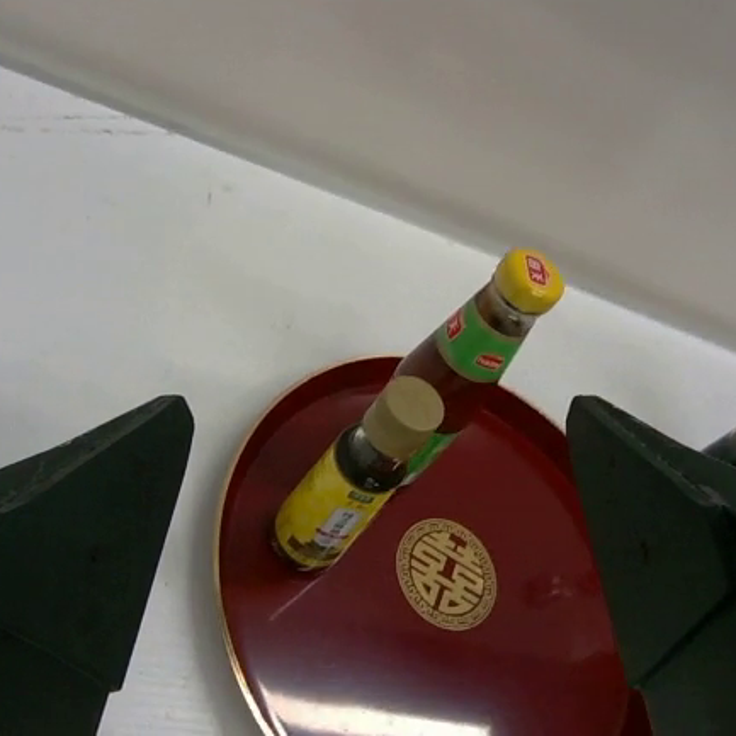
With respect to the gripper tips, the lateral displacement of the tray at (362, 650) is 1.4 cm left.
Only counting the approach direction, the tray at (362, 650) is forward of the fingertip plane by 1.5 cm.
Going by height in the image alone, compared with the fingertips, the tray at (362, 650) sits lower.
